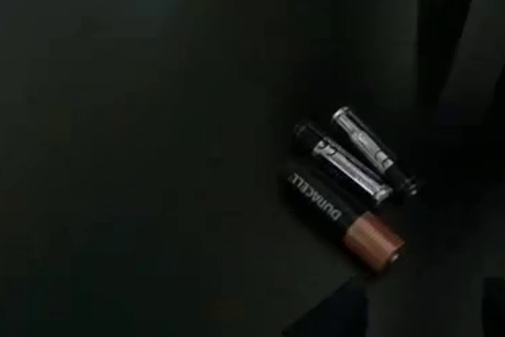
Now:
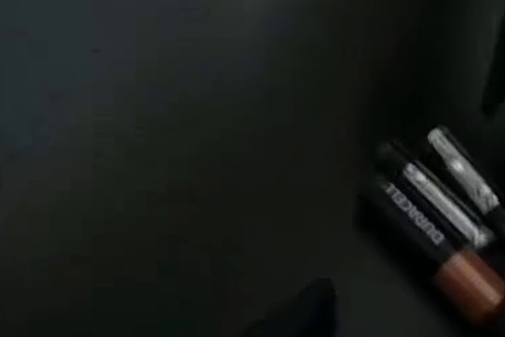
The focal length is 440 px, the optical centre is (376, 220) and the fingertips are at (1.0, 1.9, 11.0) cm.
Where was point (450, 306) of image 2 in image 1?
[359, 260]
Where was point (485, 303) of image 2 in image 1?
[382, 255]
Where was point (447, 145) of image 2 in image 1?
[348, 122]
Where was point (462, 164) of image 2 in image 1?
[361, 136]
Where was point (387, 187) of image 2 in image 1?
[293, 178]
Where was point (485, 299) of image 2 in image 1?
[383, 252]
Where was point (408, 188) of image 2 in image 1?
[321, 161]
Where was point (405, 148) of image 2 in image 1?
[316, 128]
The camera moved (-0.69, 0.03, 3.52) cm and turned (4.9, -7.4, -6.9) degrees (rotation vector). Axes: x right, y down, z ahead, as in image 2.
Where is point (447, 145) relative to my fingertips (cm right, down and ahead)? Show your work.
In image 1: (348, 122)
Lens distortion: small
Without the rotation = (348, 122) rotated by (-4.9, 7.4, 6.9) degrees = (414, 161)
Shift in x = 414 - 447 = -33 px
Pixels from centre = 414 - 376 = 38 px
Depth = (focal length * move right - pixels from centre * move ahead) / shift = (440 * (-0.69) - 38 * 3.52) / (-33) = (-303.6 - 133.76) / (-33) = -437.36 / (-33) = 13.3 cm
Right of the camera = (x - centre x) * depth / focal length = (447 - 376) * 13.3 / 440 = 2.1 cm
Down from the camera = (y - centre y) * depth / focal length = (145 - 220) * 13.3 / 440 = -2.3 cm
From the fingertips = (right, down, depth) - fingertips = (2.1, -2.3, 13.3) - (1.0, 1.9, 11.0) = (1.1, -4.2, 2.3) cm
Is that point where the fingertips would close? no
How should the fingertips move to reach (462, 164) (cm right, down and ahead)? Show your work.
In image 1: (361, 136)
Lens distortion: small
Without the rotation = (361, 136) rotated by (-4.9, 7.4, 6.9) degrees = (426, 176)
Shift in x = 426 - 462 = -36 px
Pixels from centre = 426 - 376 = 50 px
Depth = (focal length * move right - pixels from centre * move ahead) / shift = (440 * (-0.69) - 50 * 3.52) / (-36) = (-303.6 - 176) / (-36) = -479.6 / (-36) = 13.3 cm
Right of the camera = (x - centre x) * depth / focal length = (462 - 376) * 13.3 / 440 = 2.6 cm
Down from the camera = (y - centre y) * depth / focal length = (164 - 220) * 13.3 / 440 = -1.7 cm
From the fingertips = (right, down, depth) - fingertips = (2.6, -1.7, 13.3) - (1.0, 1.9, 11.0) = (1.6, -3.6, 2.3) cm
Is that point where the fingertips would close? no
